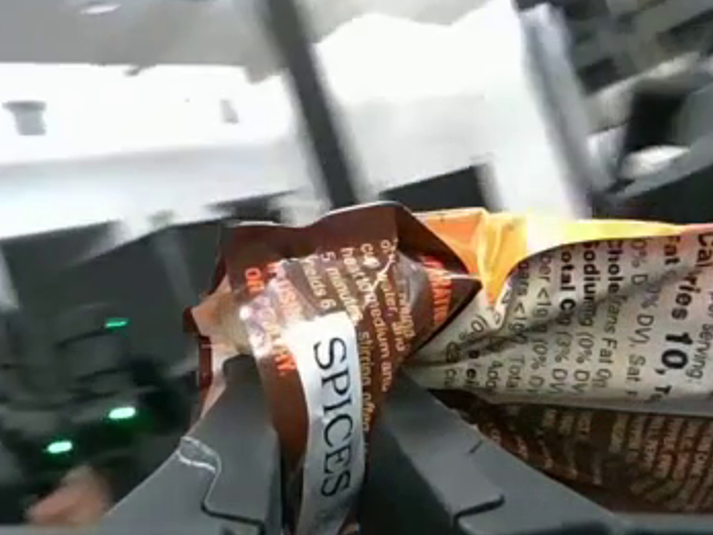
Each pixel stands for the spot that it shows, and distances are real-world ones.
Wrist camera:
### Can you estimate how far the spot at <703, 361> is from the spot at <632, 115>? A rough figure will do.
About 176 millimeters.

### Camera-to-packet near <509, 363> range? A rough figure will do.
About 112 millimeters.

